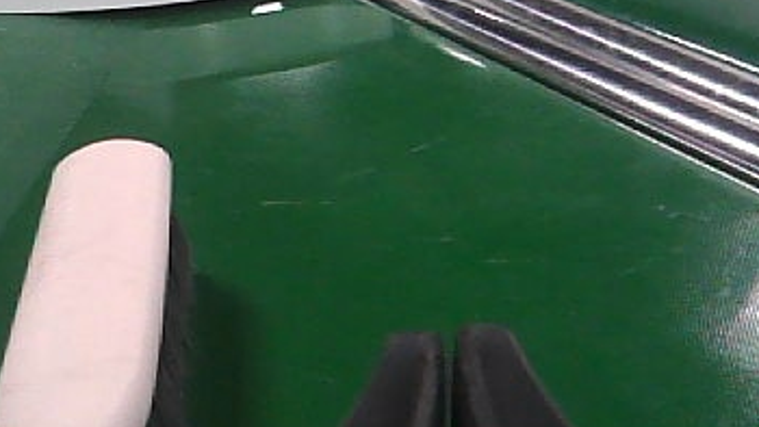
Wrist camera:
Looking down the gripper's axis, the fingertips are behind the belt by 0.222 meters.
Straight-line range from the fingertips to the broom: 0.172 meters.
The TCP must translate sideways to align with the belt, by 0.077 meters to the right.
